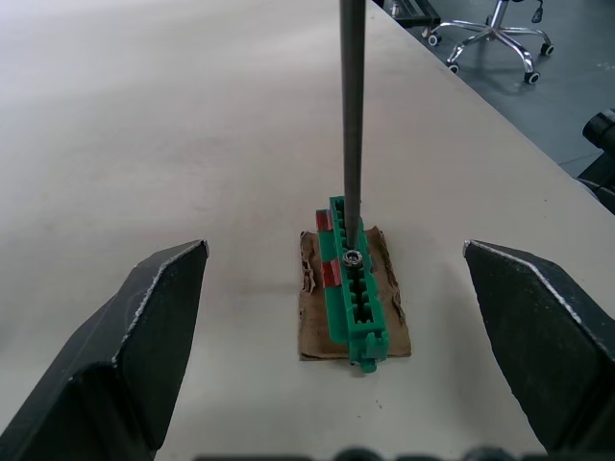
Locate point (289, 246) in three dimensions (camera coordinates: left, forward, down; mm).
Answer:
(5, 122, 6)

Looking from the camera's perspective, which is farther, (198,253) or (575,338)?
(198,253)

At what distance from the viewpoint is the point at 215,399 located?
91mm

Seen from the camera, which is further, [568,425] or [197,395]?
[197,395]

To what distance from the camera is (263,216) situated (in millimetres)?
131

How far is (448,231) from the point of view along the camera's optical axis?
12.2 cm

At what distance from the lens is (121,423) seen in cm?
6.0

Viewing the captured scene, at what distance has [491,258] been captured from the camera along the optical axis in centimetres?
8.7

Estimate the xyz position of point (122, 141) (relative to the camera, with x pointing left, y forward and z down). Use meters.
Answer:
(0.080, 0.164, -0.038)

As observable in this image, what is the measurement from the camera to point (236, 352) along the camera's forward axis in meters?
0.099

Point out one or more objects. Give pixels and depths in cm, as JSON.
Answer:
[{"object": "brown scrap", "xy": [318, 326], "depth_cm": 10.2}, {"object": "green block", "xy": [352, 288], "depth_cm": 9.7}]

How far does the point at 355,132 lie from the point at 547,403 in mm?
60

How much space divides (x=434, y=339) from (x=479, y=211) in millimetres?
52

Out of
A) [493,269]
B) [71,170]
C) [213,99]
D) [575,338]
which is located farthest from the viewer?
[213,99]

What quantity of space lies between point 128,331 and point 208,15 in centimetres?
26.0

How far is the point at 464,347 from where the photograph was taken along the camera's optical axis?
0.097 m

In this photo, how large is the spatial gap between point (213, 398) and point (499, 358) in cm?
6.7

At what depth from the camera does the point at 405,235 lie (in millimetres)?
122
